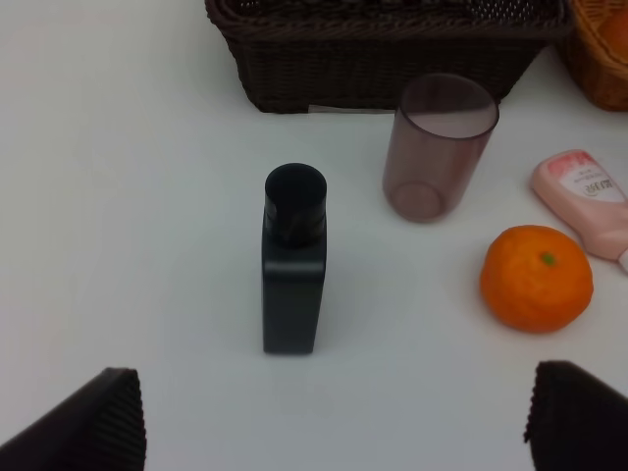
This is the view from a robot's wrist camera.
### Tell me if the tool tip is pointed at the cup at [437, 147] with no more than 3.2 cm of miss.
no

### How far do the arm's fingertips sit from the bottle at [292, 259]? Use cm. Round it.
17 cm

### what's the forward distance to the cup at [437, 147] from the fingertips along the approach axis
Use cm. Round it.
28 cm

